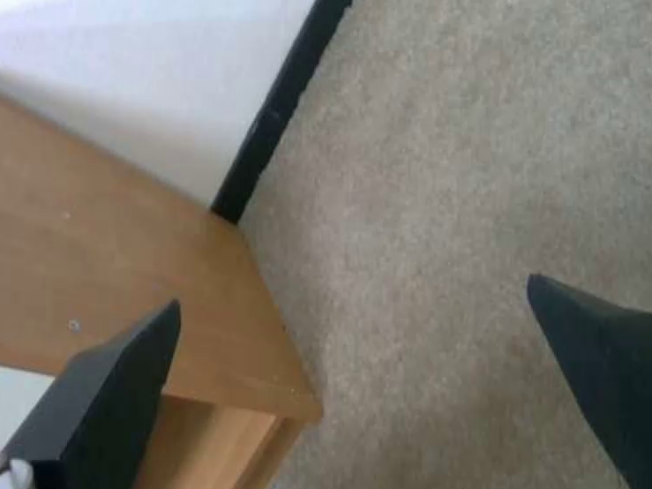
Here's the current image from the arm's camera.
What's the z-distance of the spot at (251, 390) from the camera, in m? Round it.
Somewhere near 0.46 m.

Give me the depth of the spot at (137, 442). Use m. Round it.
About 0.10 m.

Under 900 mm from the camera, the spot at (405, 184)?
yes

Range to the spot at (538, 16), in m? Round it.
Around 0.47 m.

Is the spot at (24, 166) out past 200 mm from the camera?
yes

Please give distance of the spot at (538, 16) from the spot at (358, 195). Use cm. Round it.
25 cm or so.

